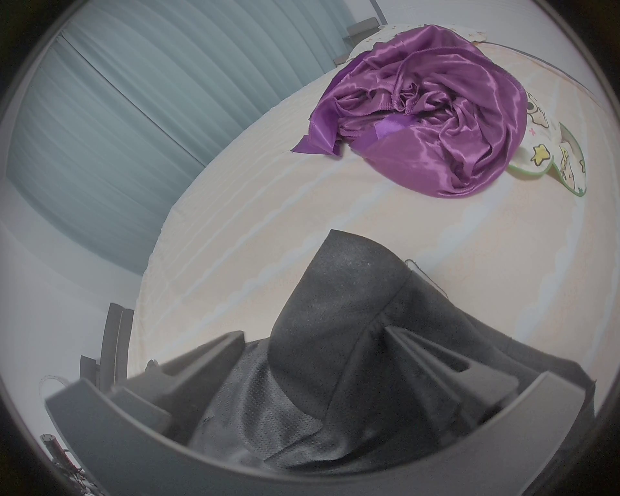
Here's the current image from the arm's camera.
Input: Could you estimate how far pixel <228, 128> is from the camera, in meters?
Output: 1.013 m
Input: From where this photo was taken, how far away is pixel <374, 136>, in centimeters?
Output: 14.2 cm
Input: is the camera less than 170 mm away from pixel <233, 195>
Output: nope
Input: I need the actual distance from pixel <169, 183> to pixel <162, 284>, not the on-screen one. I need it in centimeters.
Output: 124.5 cm
